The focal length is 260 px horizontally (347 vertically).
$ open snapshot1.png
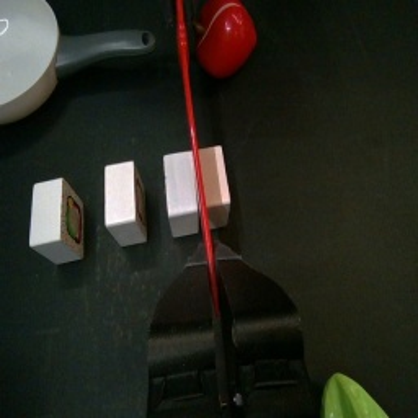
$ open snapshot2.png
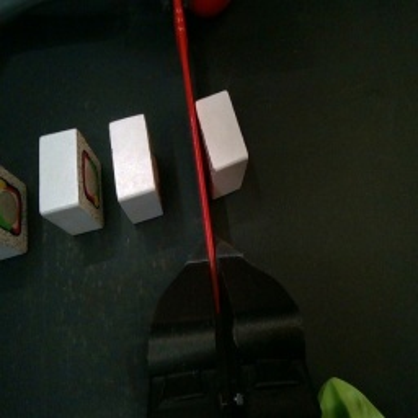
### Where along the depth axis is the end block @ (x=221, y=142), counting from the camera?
14.2cm.

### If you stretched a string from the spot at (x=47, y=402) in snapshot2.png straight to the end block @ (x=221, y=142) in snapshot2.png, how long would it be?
15.1cm.

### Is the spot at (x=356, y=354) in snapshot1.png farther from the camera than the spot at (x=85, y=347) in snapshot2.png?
Yep.

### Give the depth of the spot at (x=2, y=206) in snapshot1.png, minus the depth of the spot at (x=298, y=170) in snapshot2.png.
3.9cm.

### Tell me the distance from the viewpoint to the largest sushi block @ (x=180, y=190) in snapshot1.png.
18.1cm.

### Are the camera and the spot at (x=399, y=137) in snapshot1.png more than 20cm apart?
Yep.

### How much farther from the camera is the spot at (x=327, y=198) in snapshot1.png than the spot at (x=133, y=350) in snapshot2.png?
6.7cm.

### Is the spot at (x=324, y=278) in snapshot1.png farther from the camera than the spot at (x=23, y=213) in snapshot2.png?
Yep.

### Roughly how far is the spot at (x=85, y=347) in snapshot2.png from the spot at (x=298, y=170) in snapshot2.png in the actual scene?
16.4cm.

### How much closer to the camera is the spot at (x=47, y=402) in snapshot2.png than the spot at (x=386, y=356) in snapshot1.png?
3.6cm.

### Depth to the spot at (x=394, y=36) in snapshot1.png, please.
28.1cm.

